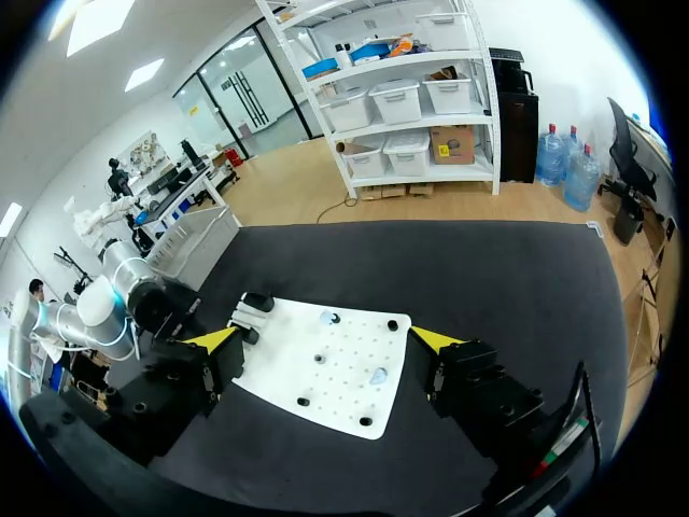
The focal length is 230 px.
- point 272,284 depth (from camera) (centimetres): 40.2
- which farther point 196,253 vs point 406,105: point 406,105
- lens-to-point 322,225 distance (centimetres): 46.7
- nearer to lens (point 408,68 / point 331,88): point 408,68
